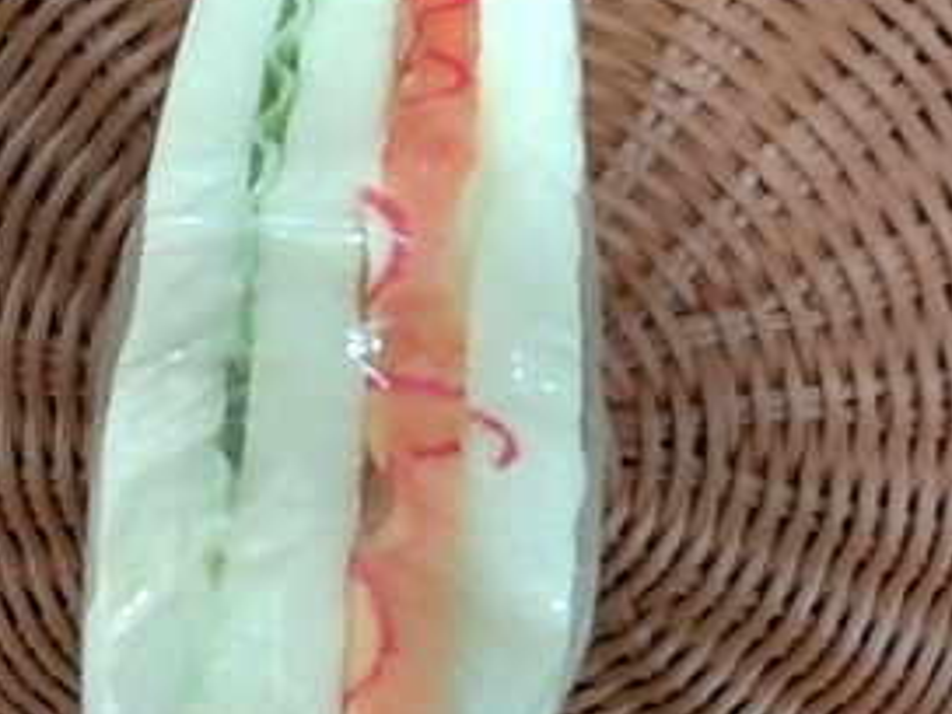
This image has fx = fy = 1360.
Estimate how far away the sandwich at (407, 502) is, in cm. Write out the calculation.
True size ~ 5.1 cm
Edge pixels: (94, 483), (597, 515)
Apparent size = sqrt((597 - 94)**2 + (515 - 483)**2) = 504 px
Depth = focal length * true size / apparent size = 1360 * 5.1 / 504 = 13.8 cm
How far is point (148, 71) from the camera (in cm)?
20.9
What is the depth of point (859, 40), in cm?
20.4
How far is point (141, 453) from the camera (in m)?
0.138
